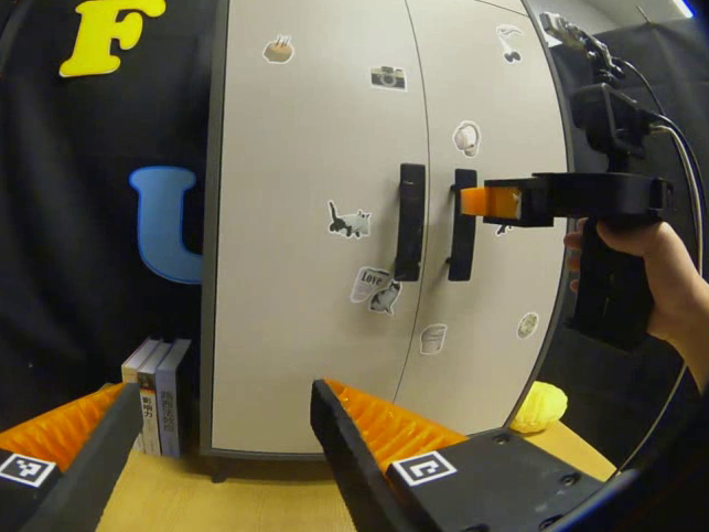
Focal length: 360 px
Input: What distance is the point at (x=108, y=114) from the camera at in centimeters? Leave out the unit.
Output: 62.1
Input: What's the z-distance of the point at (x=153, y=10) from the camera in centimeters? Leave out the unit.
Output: 59.2
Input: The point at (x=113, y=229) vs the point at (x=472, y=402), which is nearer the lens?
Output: point at (x=472, y=402)
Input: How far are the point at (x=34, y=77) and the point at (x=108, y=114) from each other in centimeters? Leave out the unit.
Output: 28.3
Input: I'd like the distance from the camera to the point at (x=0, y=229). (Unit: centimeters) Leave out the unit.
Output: 54.7
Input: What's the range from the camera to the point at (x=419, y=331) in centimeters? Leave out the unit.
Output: 46.9
